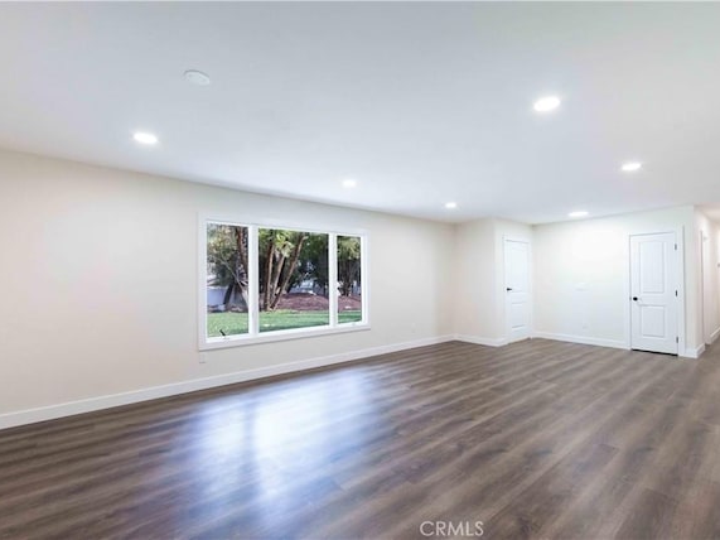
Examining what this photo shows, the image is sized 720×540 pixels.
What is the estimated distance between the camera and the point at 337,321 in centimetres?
557

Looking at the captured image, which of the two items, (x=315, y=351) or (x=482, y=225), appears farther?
(x=482, y=225)

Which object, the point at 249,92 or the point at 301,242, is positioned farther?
the point at 301,242

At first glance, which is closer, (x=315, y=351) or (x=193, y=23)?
(x=193, y=23)

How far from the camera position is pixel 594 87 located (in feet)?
6.76

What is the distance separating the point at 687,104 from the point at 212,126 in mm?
3419

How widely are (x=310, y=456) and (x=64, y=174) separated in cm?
362

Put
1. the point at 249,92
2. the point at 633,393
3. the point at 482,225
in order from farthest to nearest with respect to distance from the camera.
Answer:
the point at 482,225, the point at 633,393, the point at 249,92

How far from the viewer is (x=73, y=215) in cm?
353

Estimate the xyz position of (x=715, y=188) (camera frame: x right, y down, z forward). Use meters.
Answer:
(4.69, -1.07, 4.31)

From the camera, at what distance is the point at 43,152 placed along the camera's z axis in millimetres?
3277

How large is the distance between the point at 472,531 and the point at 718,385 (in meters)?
4.32

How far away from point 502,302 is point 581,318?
5.42 feet

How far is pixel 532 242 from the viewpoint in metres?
7.38

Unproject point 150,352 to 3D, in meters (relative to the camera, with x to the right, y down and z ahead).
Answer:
(-2.35, 0.93, 3.89)

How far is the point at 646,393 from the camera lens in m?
3.75

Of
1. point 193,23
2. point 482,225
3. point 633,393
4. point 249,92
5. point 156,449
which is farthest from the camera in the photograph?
point 482,225

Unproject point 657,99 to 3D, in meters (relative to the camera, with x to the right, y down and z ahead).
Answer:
(1.97, -1.13, 2.17)

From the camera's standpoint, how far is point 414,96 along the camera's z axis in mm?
2216

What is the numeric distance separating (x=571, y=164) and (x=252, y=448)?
13.2ft

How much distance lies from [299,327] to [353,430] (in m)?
2.44

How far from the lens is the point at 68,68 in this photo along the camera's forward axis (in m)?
1.99

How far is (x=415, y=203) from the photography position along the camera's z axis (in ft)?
17.6
